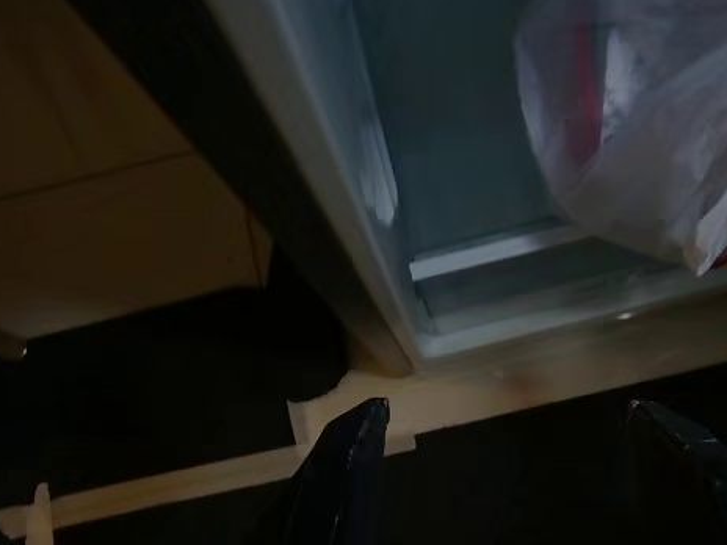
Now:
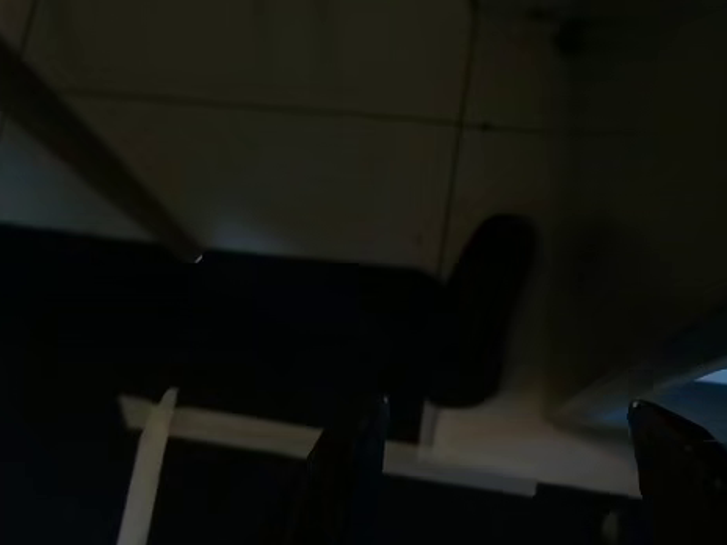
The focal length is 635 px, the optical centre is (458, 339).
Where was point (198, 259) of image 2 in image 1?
[23, 352]
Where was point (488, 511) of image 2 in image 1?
[379, 478]
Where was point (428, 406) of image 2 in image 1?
[292, 406]
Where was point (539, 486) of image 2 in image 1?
[417, 437]
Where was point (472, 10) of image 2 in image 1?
hidden
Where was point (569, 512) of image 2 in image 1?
[452, 450]
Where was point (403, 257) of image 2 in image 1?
[221, 280]
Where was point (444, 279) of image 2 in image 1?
[264, 284]
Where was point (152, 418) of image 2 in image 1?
[31, 520]
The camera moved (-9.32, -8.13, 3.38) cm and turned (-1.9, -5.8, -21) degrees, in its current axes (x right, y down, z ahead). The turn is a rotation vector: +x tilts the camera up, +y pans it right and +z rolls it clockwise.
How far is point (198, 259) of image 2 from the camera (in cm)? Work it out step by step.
Same point in image 1: (23, 352)
Lens distortion: small
Corrected for the turn = (23, 352) rotated by (1.9, 5.8, 21) degrees = (135, 194)
Disparity in y = 194 - 259 = -65 px
Pixels from centre = 194 - 339 = -145 px
Depth = (focal length × move down - pixels from centre × move ahead) / disparity = (635 × (-8.13) - (-145) × 3.38) / (-65) = (-5162.55 - (-490.1)) / (-65) = -4672.45 / (-65) = 71.9 cm
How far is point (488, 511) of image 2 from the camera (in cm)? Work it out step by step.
Same point in image 1: (379, 478)
Lens distortion: small
Corrected for the turn = (379, 478) rotated by (1.9, 5.8, 21) degrees = (403, 430)
Disparity in x = 403 - 488 = -85 px
Pixels from centre = 403 - 458 = -55 px
Depth = (focal length × move right - pixels from centre × move ahead) / disparity = (635 × (-9.32) - (-55) × 3.38) / (-85) = (-5918.2 - (-185.9)) / (-85) = -5732.3 / (-85) = 67.4 cm
